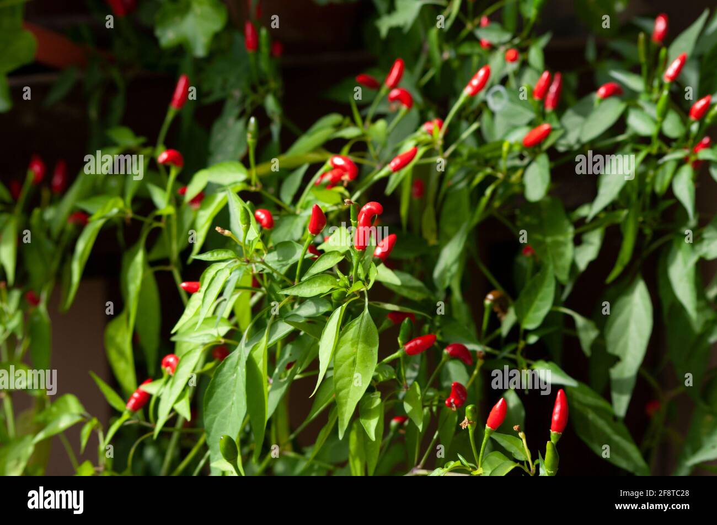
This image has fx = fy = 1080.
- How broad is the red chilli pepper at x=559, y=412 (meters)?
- 0.007 m
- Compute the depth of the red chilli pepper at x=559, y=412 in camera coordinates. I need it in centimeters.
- 50.6 cm
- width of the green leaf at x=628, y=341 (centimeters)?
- 2.5 cm
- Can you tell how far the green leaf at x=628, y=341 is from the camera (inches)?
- 24.8 in
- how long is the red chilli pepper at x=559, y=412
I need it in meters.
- 0.020 m
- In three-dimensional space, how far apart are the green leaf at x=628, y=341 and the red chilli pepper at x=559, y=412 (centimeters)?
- 14.3 cm
